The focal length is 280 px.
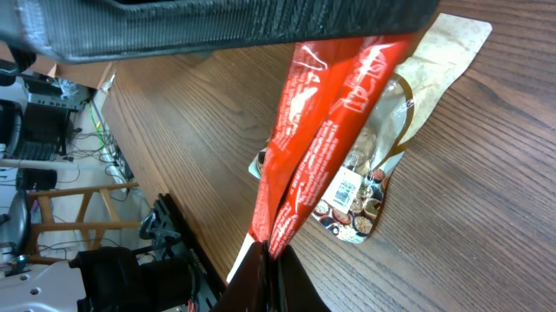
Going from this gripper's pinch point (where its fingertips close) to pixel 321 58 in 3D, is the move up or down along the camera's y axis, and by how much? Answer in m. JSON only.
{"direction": "up", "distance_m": 0.061}

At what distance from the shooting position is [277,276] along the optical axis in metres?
0.082

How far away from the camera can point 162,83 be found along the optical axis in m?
0.552

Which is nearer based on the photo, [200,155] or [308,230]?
[308,230]

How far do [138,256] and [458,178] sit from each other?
0.410m

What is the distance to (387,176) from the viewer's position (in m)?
0.261

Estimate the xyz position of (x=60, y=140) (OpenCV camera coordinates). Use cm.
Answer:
(-243.3, -15.7, 315.5)

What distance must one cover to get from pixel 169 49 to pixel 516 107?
0.261 metres

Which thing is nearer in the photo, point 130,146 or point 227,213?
point 227,213

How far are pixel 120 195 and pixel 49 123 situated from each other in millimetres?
1538

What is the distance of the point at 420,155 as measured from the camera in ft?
0.831

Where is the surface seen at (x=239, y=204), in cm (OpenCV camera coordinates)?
(-4.9, 6.9, 38.5)

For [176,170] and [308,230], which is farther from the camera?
[176,170]

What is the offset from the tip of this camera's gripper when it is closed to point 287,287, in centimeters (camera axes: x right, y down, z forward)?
(0.3, -0.5, -3.1)

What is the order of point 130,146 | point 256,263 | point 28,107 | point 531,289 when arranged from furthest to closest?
point 28,107
point 130,146
point 531,289
point 256,263

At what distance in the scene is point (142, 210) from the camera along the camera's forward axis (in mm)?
2149

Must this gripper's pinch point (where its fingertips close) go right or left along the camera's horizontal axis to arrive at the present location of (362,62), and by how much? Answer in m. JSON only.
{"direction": "right", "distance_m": 0.021}

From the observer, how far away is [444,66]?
0.770 ft

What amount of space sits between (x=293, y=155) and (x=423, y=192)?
0.689 ft

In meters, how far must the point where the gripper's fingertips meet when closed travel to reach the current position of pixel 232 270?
0.305

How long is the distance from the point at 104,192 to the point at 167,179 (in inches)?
74.47

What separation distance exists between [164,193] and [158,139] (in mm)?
107

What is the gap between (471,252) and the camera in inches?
8.74

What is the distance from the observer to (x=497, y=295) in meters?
0.209

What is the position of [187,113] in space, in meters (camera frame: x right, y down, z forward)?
(-0.153, -0.072, 0.487)

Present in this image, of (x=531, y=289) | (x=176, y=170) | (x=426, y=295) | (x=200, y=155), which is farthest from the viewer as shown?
(x=176, y=170)

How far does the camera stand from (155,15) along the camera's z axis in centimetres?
5.4
